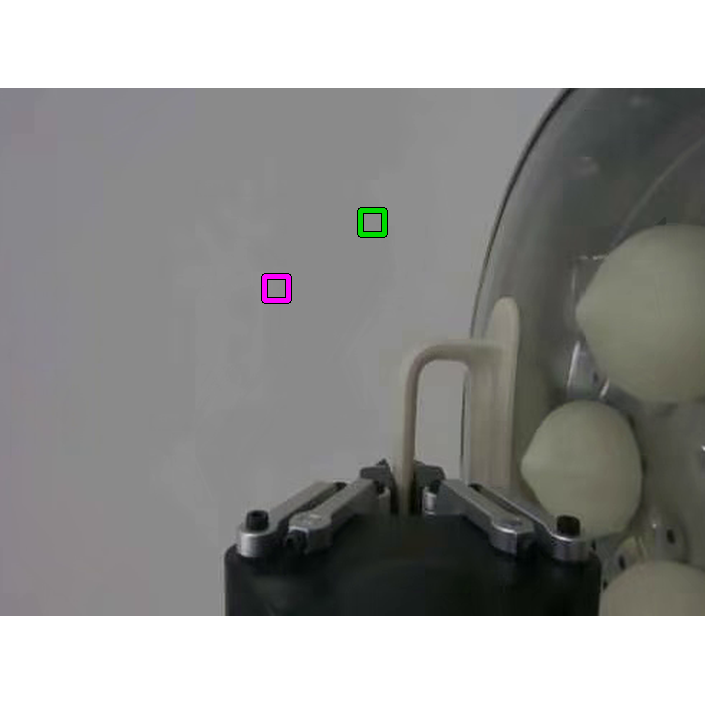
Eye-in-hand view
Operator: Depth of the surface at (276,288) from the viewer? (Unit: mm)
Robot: That's 496 mm.
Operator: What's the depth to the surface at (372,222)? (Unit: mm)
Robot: 483 mm.
